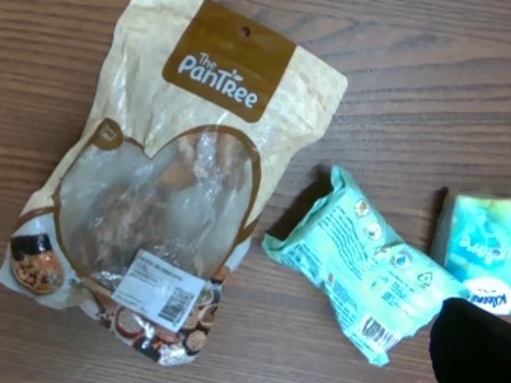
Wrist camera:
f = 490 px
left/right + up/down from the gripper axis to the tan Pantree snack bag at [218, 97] right by 0.013 m / down by 0.036 m
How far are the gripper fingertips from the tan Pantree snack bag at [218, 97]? approx. 0.220 m
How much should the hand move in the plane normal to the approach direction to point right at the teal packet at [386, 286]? right by 0.120 m / down by 0.145 m
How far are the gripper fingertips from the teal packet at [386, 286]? approx. 0.253 m
